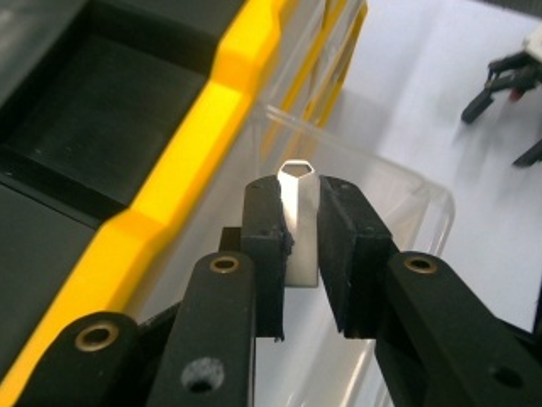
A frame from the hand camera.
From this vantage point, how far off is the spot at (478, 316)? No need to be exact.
approx. 6 cm
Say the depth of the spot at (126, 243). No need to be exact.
approx. 11 cm
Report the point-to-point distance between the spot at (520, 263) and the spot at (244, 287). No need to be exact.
approx. 46 cm
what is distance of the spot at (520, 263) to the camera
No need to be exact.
approx. 42 cm
